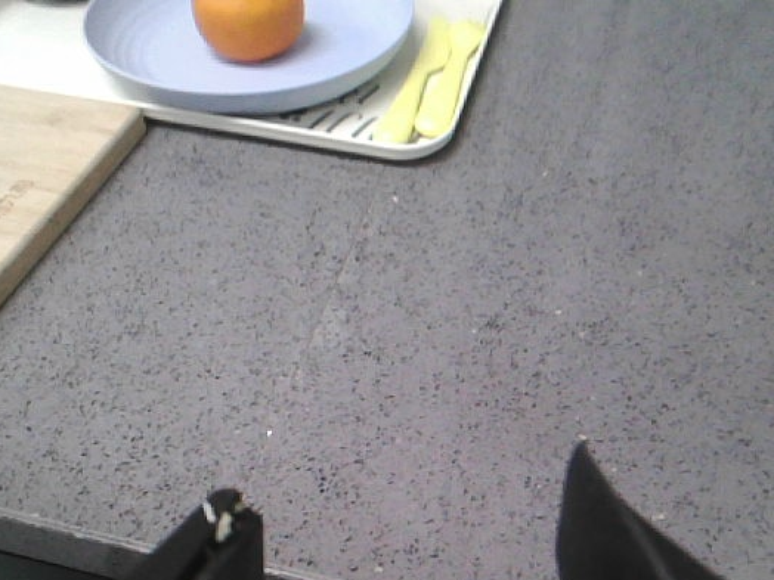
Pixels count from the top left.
how far r the fingers from the yellow utensil at <393, 129> I estimate 14.6 inches.
how much left or right till im lined up with the orange I'd say 3.8 inches left.
Teleop check — nudging the hand 11 inches forward, would it still be short of the orange? yep
